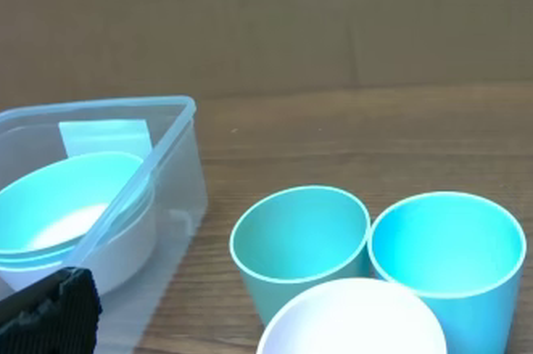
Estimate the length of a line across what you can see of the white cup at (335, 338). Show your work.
Actual size ~ 7.4 cm
Edges: (261, 338), (443, 338)
Size in pixels = 443 - 261 = 182 px
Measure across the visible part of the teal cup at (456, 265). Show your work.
Actual size ~ 8.6 cm
Edges: (417, 196), (504, 347)
Size in pixels = sqrt((504 - 417)**2 + (347 - 196)**2) = 174 px
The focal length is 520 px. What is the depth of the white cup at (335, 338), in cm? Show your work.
Distance = focal length * actual size / size in pixels = 520 * 7.4 / 182 = 21.1 cm
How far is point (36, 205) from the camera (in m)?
0.405
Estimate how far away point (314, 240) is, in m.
0.320
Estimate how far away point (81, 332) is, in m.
0.091
